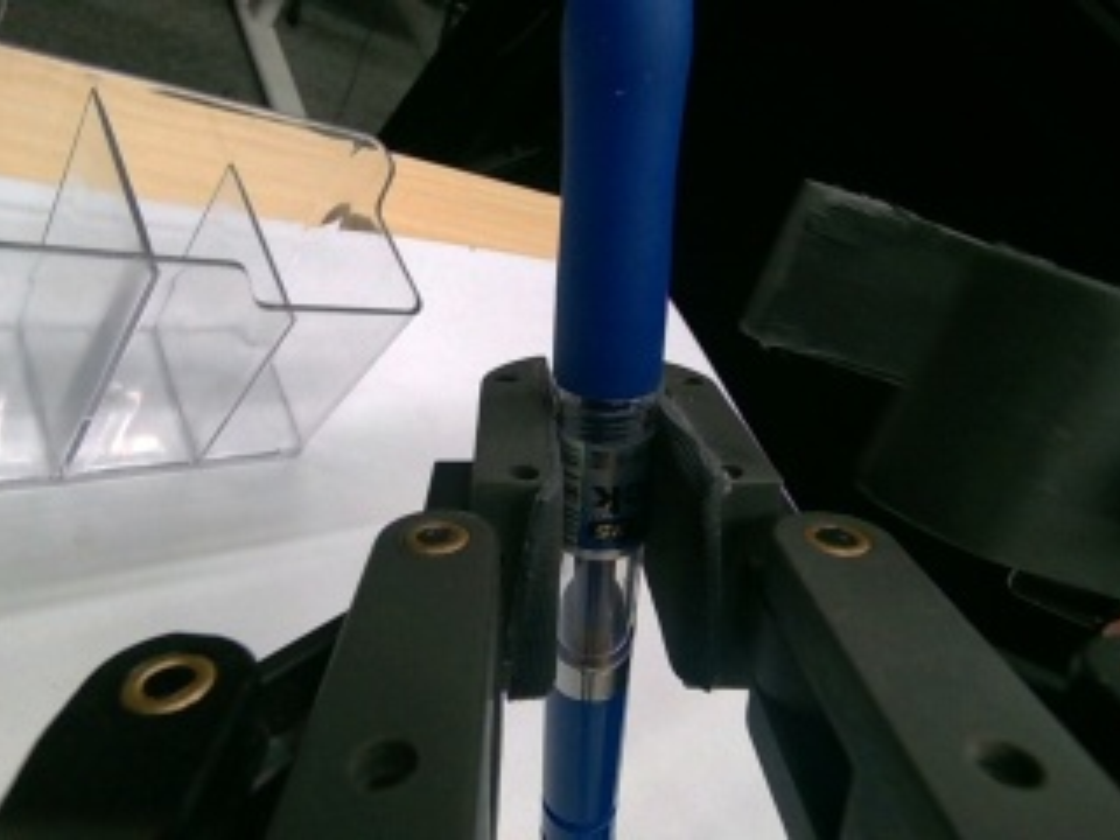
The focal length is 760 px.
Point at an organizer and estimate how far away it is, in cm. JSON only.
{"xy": [134, 295], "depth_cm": 16.9}
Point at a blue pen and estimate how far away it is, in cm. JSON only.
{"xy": [628, 36], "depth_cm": 7.8}
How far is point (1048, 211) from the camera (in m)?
0.881
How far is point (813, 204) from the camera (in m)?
0.111
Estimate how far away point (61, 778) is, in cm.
4.9
